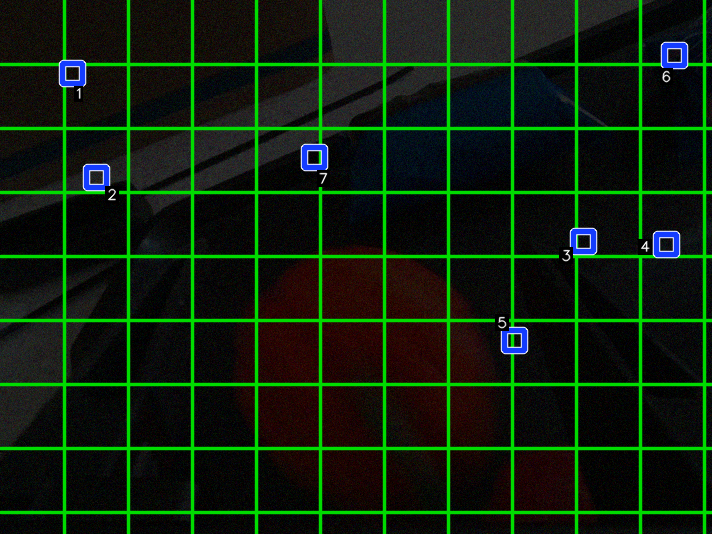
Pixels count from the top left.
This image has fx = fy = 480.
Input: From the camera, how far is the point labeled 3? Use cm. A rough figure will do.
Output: 22 cm
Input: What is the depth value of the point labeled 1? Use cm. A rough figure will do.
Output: 25 cm
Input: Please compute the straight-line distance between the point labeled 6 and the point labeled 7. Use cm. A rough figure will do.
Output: 17 cm
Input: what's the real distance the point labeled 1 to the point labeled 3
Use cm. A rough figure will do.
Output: 27 cm
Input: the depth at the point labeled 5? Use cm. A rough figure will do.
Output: 20 cm
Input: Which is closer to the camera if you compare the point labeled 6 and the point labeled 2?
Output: the point labeled 6
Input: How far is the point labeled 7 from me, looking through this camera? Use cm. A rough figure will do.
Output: 26 cm
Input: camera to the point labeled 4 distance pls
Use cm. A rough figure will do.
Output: 22 cm
